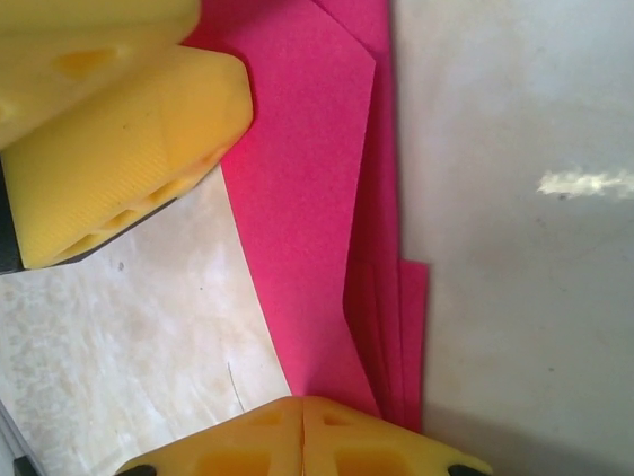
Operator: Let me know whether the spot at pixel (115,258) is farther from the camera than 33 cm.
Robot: no
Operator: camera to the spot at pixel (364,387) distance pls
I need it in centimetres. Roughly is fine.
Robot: 8 cm
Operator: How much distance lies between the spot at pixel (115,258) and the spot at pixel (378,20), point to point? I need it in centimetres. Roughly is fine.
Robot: 14 cm
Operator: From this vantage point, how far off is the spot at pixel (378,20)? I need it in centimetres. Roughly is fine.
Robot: 7 cm
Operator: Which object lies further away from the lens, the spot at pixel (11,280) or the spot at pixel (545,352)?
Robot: the spot at pixel (11,280)
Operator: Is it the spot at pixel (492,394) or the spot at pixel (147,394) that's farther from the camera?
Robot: the spot at pixel (147,394)
